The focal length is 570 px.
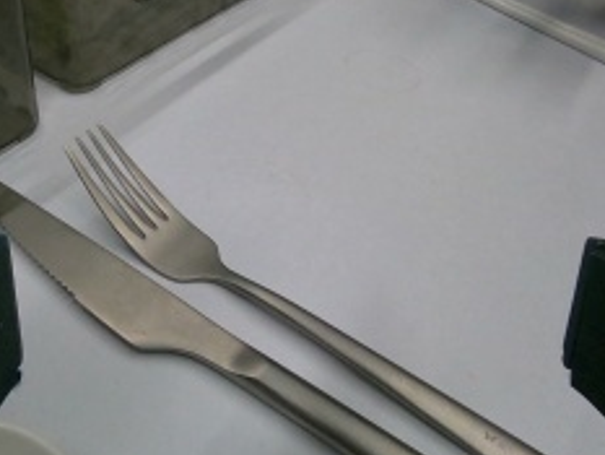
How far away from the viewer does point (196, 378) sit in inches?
6.45

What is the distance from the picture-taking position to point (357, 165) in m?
0.245

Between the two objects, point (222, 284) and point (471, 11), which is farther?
point (471, 11)

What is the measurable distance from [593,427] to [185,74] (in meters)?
0.213

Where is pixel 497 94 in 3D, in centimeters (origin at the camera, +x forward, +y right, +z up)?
(30.6, 10.1, 7.0)

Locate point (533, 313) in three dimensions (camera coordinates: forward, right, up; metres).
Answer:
(0.210, 0.081, -0.030)

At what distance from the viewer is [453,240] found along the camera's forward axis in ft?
0.743

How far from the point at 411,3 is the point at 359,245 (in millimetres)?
215

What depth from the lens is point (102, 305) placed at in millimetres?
169

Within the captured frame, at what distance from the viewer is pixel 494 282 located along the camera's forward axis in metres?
0.216

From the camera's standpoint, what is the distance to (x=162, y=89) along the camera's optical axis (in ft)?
0.827

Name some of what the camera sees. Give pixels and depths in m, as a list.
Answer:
- knife (136,308): 0.171 m
- fork (170,235): 0.196 m

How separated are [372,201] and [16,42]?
145 mm

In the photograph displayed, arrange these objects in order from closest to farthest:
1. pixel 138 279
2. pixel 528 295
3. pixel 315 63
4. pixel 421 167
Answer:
pixel 138 279 < pixel 528 295 < pixel 421 167 < pixel 315 63

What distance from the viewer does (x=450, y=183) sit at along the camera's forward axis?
25.0 centimetres

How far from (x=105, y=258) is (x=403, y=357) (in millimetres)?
102

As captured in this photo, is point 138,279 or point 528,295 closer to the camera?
point 138,279

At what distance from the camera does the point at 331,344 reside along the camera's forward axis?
179 mm
